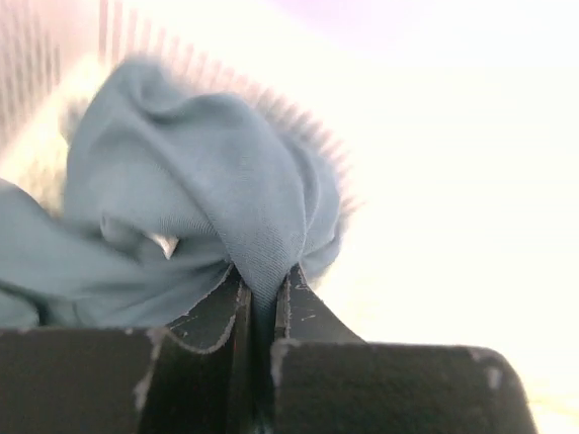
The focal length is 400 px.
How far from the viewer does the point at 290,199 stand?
140 millimetres

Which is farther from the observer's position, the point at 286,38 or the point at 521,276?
the point at 521,276

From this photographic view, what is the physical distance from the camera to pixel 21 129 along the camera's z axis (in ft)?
0.958

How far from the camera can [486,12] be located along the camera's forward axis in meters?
0.479

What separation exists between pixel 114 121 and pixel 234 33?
11.7 cm

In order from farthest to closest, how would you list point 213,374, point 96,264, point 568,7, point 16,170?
1. point 568,7
2. point 16,170
3. point 96,264
4. point 213,374

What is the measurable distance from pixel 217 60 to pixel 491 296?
0.351 metres

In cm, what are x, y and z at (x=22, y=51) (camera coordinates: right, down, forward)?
(-18.0, -11.2, 26.4)

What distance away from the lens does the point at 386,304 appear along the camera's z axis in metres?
0.368

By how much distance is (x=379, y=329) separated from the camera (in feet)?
1.184

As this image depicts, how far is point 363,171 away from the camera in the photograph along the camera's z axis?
314 mm

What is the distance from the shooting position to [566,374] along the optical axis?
0.421 metres

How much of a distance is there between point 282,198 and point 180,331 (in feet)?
0.231

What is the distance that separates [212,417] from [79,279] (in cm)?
16.1

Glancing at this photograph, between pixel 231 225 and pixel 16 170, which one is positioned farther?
pixel 16 170

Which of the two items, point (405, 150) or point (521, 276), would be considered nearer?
point (405, 150)

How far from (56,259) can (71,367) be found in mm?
196

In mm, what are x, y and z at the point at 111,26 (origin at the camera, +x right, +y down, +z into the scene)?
(-128, -137, 282)

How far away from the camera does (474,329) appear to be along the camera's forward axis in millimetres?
394

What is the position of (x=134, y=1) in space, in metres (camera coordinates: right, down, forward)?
(-0.101, -0.141, 0.255)

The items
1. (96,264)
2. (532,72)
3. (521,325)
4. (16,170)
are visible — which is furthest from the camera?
(532,72)

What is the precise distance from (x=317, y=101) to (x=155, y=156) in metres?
0.143

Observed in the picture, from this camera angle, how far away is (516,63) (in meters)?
0.474
